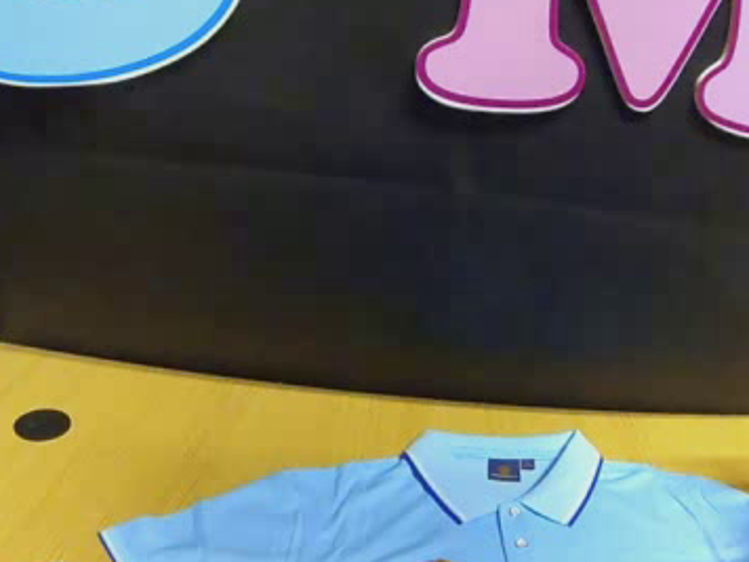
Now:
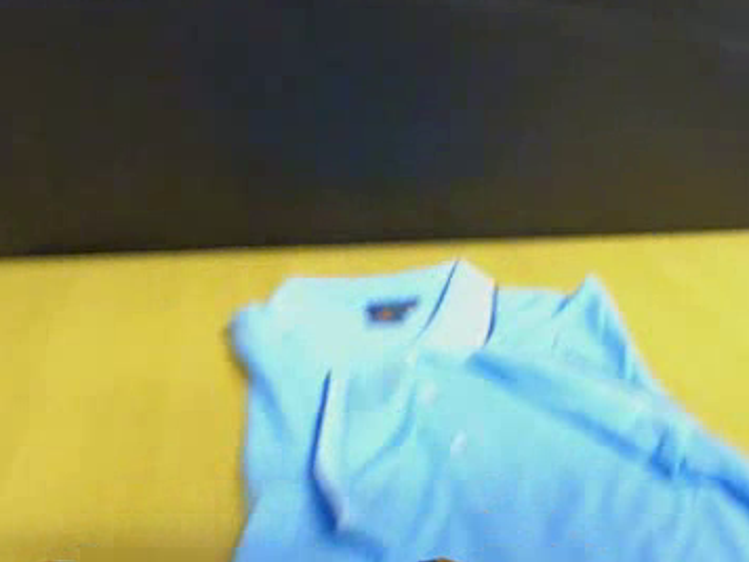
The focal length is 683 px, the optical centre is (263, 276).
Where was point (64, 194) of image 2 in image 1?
[253, 333]
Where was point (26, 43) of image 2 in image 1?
[241, 212]
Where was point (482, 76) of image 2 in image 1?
[621, 279]
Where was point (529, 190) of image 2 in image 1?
[648, 373]
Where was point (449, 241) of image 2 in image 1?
[571, 409]
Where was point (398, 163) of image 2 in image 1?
[539, 343]
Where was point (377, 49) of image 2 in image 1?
[534, 251]
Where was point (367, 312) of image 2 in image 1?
[489, 466]
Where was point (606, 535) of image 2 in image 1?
out of view
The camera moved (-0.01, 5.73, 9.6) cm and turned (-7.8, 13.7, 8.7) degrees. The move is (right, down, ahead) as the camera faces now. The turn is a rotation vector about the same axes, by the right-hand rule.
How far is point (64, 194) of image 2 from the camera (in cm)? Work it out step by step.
In image 1: (253, 333)
Lens distortion: too large to triangulate
Depth by eye ≈ 49.4 cm
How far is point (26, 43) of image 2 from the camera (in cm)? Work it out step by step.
In image 1: (241, 212)
Lens distortion: too large to triangulate
Depth by eye ≈ 39.6 cm
